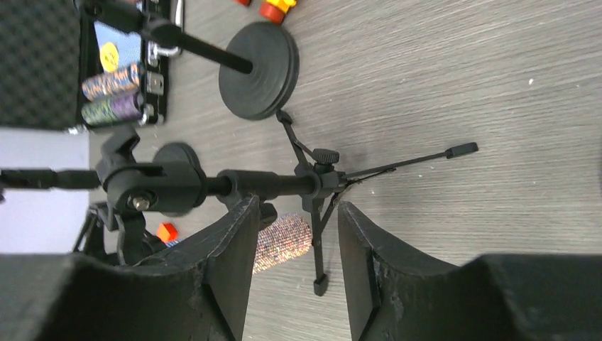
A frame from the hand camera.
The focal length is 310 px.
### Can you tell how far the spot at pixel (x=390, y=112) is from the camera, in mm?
Approximately 276 millimetres

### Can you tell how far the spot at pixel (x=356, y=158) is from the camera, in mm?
Approximately 292 millimetres

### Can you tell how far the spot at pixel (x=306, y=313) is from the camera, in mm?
Approximately 317 millimetres

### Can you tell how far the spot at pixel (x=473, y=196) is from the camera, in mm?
Approximately 237 millimetres

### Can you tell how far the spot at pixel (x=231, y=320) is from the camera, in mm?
Approximately 95 millimetres

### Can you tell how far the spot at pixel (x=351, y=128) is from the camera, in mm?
Approximately 296 millimetres

